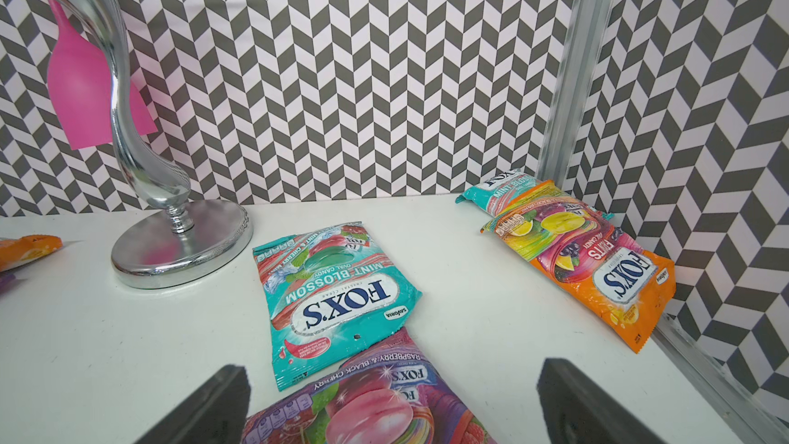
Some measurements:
- Is the orange bag located at (586,257) closer to the left or right edge of the photo?
a: right
b: left
- a
- Facing the same way as the lens, would the orange bag located at (586,257) be off to your left or right?
a: left
b: right
- b
